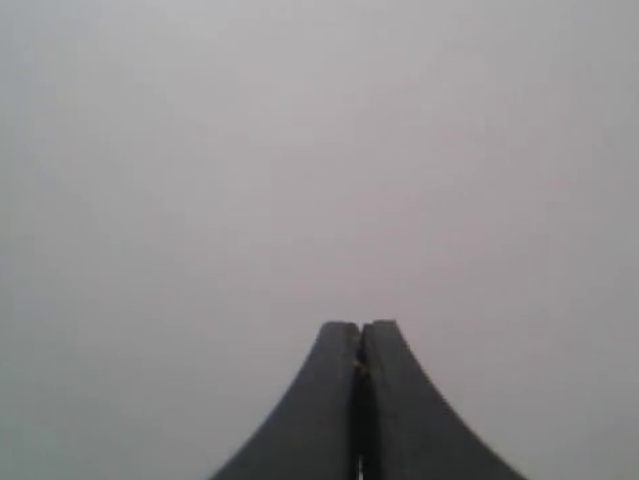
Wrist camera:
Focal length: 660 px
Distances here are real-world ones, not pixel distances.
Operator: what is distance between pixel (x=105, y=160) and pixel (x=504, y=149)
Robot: 220mm.
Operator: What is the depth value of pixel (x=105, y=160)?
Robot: 371mm.
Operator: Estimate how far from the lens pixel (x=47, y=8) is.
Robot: 368mm.
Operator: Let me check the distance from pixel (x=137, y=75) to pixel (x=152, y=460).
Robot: 210mm.
